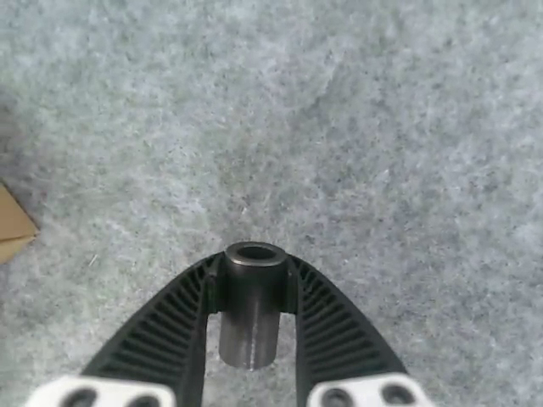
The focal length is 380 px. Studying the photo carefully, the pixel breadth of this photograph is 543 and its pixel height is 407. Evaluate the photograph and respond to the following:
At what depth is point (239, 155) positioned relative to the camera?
14.1cm

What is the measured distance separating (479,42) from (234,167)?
9.7cm

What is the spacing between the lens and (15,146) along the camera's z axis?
149mm

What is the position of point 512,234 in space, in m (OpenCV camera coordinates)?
(0.087, 0.012, 0.136)

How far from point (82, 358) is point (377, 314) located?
11.7 centimetres

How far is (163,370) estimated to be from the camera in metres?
0.082

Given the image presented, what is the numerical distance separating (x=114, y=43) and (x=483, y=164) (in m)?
0.140

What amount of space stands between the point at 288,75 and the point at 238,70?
18mm

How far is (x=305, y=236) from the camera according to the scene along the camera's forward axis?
0.141 meters

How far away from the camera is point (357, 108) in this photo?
0.137m

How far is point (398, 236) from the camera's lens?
0.455 feet

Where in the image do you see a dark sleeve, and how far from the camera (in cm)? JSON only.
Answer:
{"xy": [253, 305], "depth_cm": 11.5}

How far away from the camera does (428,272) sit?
139 millimetres

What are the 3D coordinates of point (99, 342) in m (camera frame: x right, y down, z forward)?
(-0.067, 0.056, 0.152)

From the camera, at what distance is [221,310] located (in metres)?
0.119
